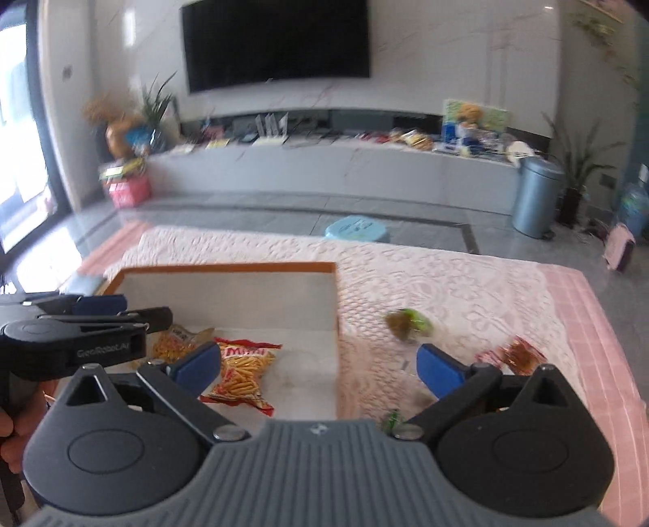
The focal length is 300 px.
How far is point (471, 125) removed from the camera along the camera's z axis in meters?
1.425

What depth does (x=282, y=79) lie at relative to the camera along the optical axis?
5.049ft

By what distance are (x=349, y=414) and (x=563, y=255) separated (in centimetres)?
155.4

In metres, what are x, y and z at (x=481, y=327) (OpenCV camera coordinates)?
(0.236, 0.079, 0.396)

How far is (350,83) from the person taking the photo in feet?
5.071

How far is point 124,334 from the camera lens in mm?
130

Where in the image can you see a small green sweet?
(392, 420)

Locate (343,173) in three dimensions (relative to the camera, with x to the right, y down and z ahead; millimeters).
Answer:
(132, -573, 1660)

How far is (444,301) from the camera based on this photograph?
445 mm

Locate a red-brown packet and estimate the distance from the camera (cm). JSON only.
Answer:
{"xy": [515, 355], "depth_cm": 33.0}

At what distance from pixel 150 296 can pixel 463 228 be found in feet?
4.774

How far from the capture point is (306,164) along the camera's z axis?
5.508 feet

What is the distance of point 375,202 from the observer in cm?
166.6

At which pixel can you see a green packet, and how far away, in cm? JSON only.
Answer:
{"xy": [408, 324], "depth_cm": 36.2}

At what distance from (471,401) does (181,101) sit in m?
2.420

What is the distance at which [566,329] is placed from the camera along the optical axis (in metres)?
0.371

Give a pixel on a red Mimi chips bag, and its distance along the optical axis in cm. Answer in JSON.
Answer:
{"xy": [243, 373], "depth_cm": 30.1}

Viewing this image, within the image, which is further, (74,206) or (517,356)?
(74,206)

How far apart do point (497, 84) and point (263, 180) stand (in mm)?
1575

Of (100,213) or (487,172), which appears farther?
(100,213)

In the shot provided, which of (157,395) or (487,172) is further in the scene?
(487,172)
